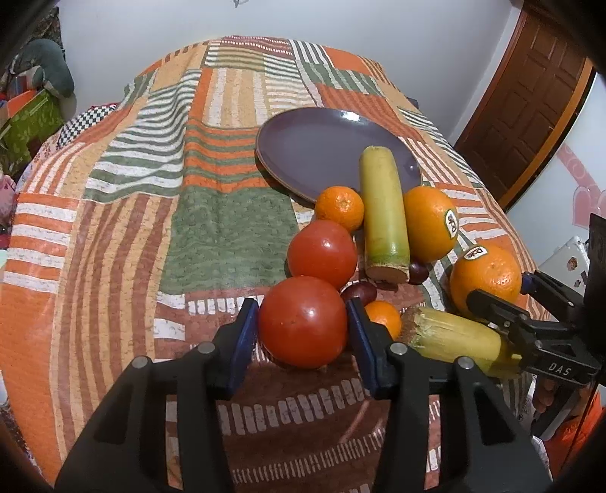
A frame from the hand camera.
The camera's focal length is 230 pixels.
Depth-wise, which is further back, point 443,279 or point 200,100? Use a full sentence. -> Between point 443,279 and point 200,100, the one lying at greater depth is point 200,100.
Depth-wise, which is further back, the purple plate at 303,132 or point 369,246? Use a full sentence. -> Between the purple plate at 303,132 and point 369,246, the one lying at greater depth is the purple plate at 303,132.
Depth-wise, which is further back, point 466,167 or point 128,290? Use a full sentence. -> Between point 466,167 and point 128,290, the one lying at greater depth is point 466,167.
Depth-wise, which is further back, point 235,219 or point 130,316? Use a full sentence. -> Between point 235,219 and point 130,316, the one lying at greater depth is point 235,219.
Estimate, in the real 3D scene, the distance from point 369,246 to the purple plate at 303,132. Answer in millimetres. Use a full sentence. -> The Euclidean distance from point 369,246 to the purple plate at 303,132 measures 181 mm.
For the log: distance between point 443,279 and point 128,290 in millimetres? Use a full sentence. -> The actual distance between point 443,279 and point 128,290 is close to 245 mm.
